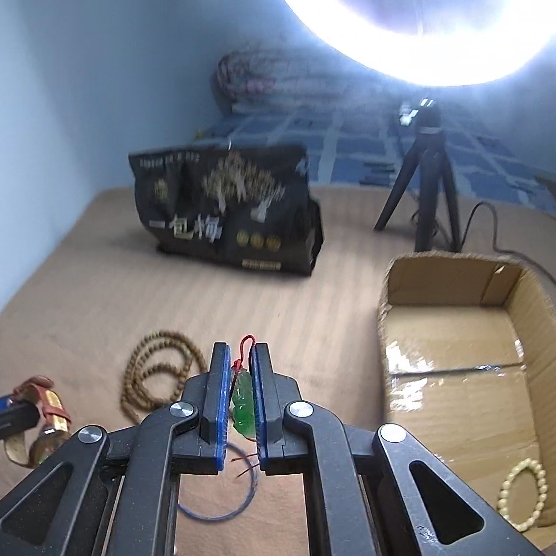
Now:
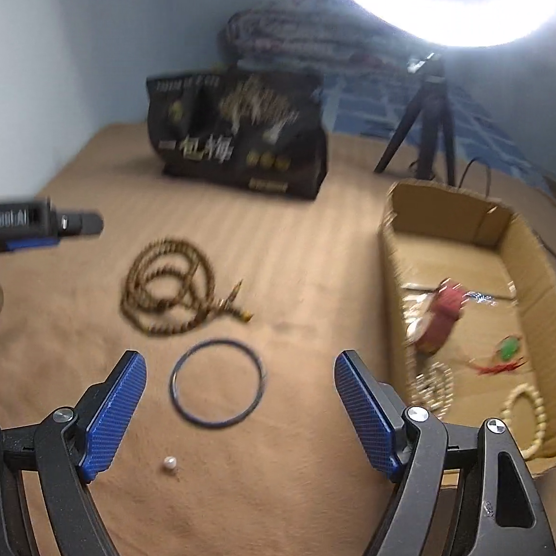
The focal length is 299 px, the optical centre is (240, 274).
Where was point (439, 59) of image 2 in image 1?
[433, 105]
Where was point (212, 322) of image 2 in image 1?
hidden
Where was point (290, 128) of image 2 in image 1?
[277, 205]
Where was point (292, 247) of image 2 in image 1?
[286, 337]
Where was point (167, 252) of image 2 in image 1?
[162, 346]
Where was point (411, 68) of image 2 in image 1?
[404, 119]
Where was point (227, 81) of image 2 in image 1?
[208, 158]
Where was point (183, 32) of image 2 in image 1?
[173, 82]
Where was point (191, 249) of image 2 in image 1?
[185, 343]
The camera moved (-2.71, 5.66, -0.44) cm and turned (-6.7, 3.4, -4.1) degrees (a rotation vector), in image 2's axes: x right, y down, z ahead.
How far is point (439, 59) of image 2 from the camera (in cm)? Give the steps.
Same point in image 1: (433, 105)
Lens distortion: too large to triangulate
Depth by eye ≈ 19.4 cm
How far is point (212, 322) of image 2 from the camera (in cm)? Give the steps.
Same point in image 1: hidden, so can't triangulate
Depth by eye ≈ 24.7 cm
